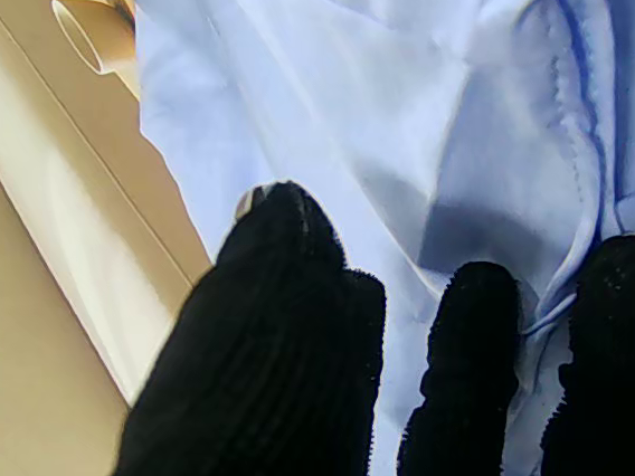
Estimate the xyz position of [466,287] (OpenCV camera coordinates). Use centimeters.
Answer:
(3.2, 1.1, 12.6)

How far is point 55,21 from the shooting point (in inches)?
26.61

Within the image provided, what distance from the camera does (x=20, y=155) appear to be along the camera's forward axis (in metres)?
0.54

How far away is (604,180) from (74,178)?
485mm

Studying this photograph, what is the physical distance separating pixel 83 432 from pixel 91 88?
0.35 metres

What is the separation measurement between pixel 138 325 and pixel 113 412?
65mm

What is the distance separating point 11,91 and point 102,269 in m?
0.21

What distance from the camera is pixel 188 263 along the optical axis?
0.50 metres

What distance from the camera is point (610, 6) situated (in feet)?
0.32

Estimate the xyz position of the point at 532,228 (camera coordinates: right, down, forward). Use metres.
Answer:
(0.045, -0.002, 0.124)

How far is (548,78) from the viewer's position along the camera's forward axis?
4.31 inches

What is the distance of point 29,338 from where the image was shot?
0.45m

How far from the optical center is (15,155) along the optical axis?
54.3 centimetres

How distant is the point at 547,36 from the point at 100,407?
0.40 m

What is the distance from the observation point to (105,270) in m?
0.48

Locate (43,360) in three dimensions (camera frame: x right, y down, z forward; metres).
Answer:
(-0.193, 0.088, 0.443)

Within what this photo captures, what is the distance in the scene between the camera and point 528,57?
0.11 meters
